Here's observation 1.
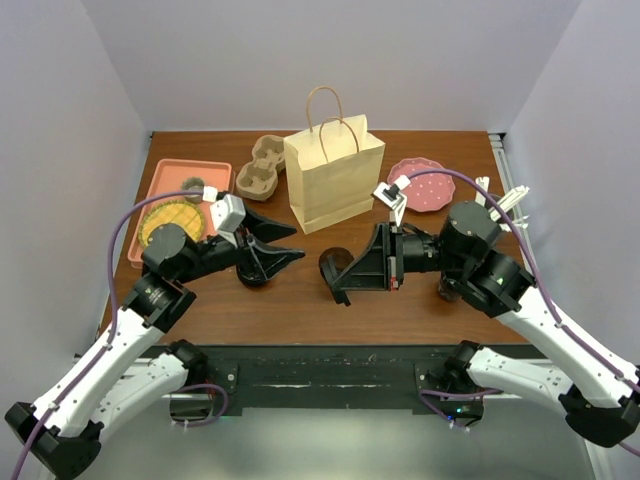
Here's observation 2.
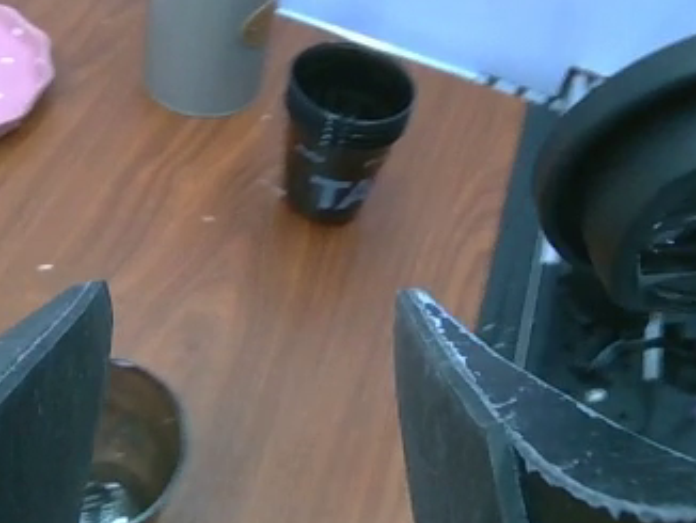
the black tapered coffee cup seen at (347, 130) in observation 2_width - 72 millimetres
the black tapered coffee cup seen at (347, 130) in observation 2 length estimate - 132 millimetres
